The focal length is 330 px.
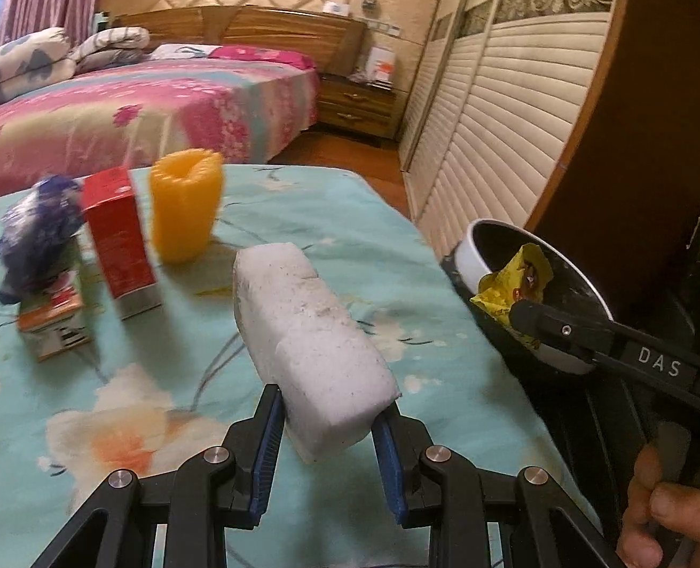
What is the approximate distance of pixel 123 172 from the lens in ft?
0.483

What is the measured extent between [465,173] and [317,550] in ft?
2.990

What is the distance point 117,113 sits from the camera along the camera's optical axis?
505 mm

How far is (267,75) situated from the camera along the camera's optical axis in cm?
105.4

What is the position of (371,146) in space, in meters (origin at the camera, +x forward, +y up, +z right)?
(1.850, 0.798, 0.132)

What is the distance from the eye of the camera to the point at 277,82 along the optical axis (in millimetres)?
1053

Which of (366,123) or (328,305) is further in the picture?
(366,123)

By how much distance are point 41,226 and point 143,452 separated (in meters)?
0.137

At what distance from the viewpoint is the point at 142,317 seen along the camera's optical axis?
0.180 m

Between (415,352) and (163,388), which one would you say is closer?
(163,388)

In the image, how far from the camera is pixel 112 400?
13.6 cm

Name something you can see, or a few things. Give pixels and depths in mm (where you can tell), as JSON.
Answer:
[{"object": "wrapper", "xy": [517, 278]}, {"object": "red carton", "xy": [119, 240], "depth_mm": 141}, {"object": "bed", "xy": [109, 120], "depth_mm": 503}, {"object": "orange ribbed cup", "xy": [183, 206], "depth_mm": 183}, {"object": "blue crumpled bag", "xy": [37, 235]}, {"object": "white foam block", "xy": [309, 336], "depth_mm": 105}]

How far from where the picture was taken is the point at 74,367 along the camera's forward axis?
139mm

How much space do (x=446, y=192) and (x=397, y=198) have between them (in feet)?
1.436

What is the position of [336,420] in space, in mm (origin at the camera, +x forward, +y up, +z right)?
(90, -38, -3)

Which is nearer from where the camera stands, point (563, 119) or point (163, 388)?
point (163, 388)

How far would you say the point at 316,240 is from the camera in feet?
1.004
